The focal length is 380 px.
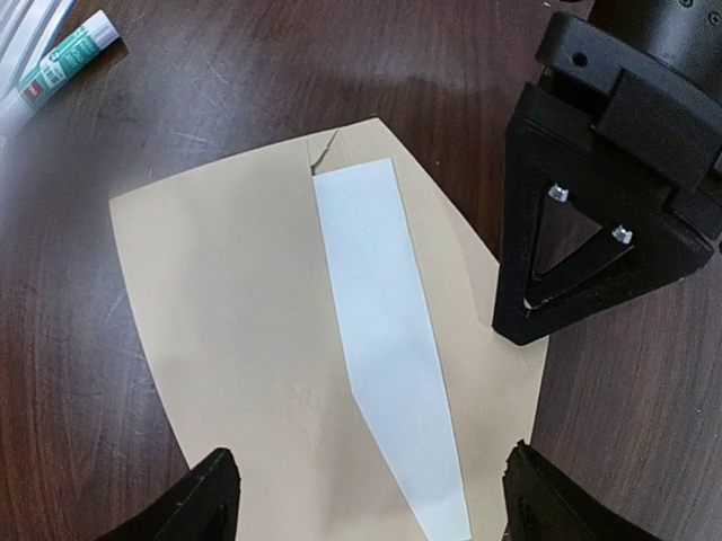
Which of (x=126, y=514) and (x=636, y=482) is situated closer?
(x=126, y=514)

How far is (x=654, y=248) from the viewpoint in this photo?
0.280 ft

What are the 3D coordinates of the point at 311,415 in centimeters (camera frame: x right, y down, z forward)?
(-2.3, 6.3, 15.4)

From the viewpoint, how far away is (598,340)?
17.6cm

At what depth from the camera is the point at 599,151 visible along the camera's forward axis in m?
0.081

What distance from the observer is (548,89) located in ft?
0.284

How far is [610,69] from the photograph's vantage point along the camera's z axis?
63mm

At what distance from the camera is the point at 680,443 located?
0.606 feet

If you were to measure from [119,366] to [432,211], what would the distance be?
15.8cm

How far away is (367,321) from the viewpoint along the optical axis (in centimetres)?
15.9

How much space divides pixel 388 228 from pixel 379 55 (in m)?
0.087

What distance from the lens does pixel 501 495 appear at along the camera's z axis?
6.47 inches

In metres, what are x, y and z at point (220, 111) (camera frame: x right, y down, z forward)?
(-0.067, -0.072, 0.156)

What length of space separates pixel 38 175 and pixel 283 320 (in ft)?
0.495

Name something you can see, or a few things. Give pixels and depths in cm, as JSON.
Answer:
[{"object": "glue stick", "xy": [62, 56], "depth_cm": 13.1}, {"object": "envelope", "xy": [226, 328], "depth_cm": 15.1}, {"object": "plain white strip", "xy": [384, 338], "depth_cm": 16.0}]

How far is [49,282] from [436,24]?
0.777ft
